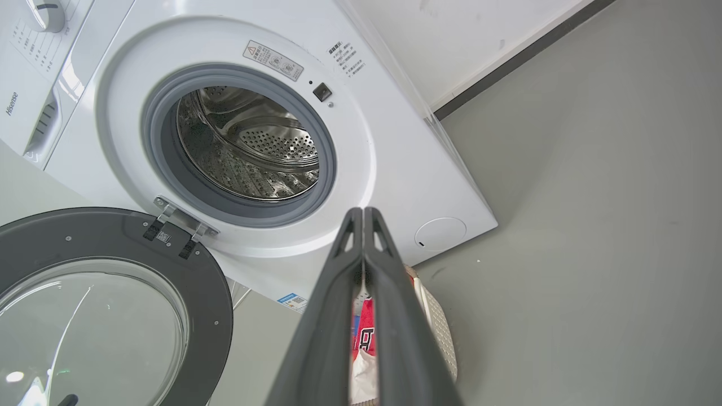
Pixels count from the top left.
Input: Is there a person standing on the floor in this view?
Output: No, nobody is visible on the floor.
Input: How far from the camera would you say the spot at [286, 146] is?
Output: Close to 89.5 cm.
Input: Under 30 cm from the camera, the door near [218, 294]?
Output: No
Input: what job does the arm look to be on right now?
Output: Probably loading laundry into the washer
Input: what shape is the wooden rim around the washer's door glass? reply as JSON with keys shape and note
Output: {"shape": "round", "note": "the rim is dark grey and doesn't look wooden"}
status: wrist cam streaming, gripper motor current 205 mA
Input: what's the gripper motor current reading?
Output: 205 mA
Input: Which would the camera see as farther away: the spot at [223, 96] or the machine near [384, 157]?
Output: It's the spot at [223, 96].
